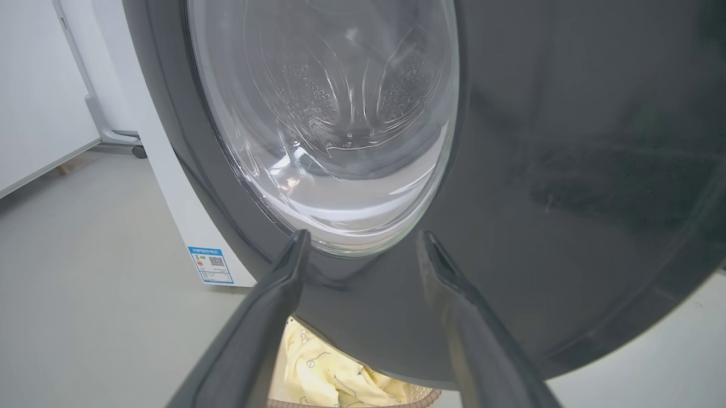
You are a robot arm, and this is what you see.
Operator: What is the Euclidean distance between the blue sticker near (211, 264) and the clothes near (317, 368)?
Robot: about 31.0 cm
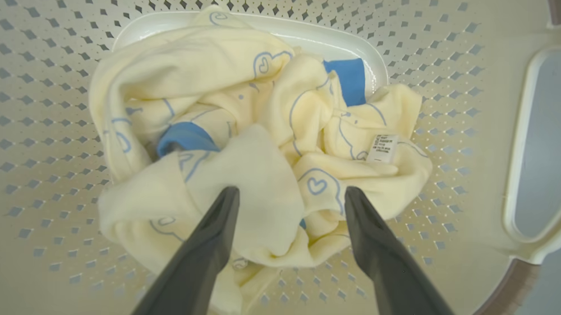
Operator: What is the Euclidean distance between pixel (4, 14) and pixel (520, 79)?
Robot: about 27.2 cm
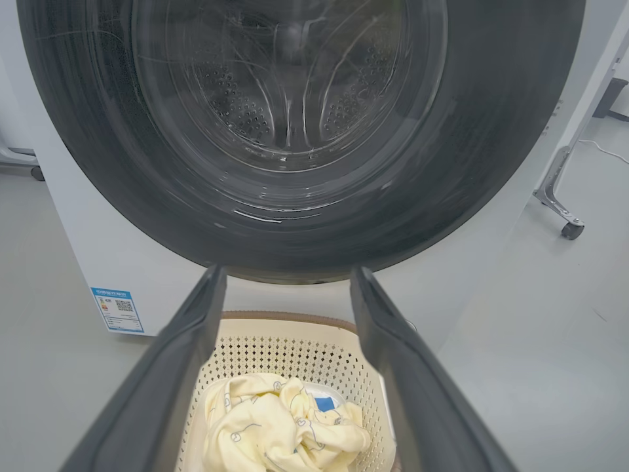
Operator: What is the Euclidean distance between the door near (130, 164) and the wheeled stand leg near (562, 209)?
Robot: about 122.4 cm
